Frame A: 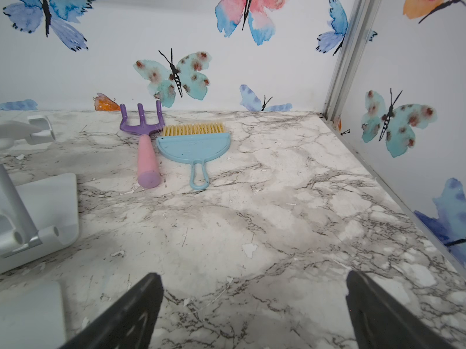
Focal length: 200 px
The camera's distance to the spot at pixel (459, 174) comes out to 24.8 cm.
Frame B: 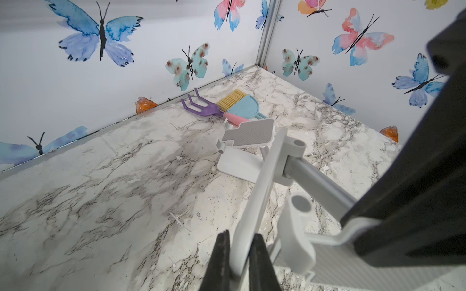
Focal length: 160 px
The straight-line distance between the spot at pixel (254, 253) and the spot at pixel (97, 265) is 24.6 cm.
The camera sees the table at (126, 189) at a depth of 27.3 cm.
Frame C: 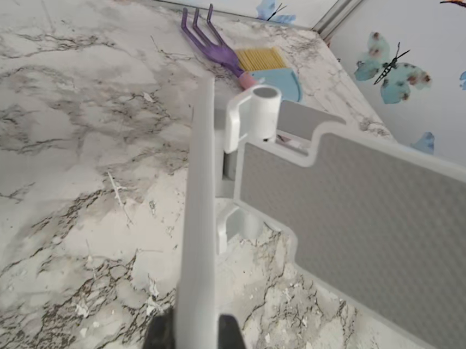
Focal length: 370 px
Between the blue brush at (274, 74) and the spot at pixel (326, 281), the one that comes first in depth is the spot at pixel (326, 281).
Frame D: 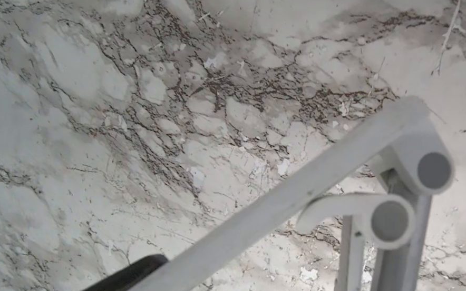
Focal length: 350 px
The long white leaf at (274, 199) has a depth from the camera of 8.5 cm.
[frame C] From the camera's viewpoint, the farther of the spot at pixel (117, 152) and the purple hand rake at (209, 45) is the purple hand rake at (209, 45).
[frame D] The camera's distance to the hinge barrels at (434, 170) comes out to 7.6 cm.
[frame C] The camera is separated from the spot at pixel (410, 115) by 77.3 cm.
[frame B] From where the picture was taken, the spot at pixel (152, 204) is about 26.5 cm away.
